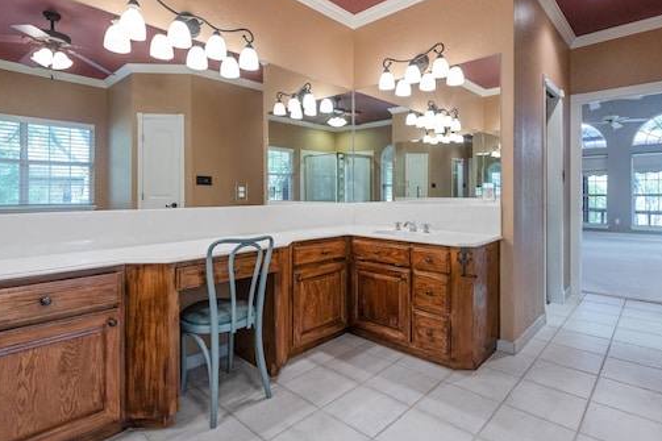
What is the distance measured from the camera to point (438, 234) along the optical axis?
107 inches

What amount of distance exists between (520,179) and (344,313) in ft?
5.44

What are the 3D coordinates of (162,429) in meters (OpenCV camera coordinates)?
(-0.81, 1.01, 1.85)

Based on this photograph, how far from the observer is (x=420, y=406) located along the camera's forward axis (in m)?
1.99

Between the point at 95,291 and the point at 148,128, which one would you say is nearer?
the point at 95,291

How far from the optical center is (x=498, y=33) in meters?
2.51

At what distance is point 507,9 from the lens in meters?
2.45

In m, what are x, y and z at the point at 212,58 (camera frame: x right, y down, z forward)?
(-0.78, -1.07, 2.40)

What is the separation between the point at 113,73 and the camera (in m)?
2.08

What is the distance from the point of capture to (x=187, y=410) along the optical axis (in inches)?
79.2

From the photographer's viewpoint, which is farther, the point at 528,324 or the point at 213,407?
the point at 528,324

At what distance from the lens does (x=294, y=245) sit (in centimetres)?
245

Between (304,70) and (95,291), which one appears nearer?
(95,291)

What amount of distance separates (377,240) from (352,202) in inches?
35.4

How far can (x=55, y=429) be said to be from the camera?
1.61 meters

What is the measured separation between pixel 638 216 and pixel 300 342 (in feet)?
36.6

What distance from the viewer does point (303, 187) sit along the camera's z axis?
10.4 ft

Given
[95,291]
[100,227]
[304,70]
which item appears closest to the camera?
[95,291]

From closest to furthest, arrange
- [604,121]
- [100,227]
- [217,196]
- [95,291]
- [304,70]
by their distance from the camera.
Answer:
1. [95,291]
2. [100,227]
3. [217,196]
4. [304,70]
5. [604,121]

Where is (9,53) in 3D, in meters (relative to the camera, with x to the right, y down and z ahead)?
(-1.53, -0.80, 1.77)

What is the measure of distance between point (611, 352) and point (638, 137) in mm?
9826

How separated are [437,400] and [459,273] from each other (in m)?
0.75

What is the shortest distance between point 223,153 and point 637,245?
8932mm
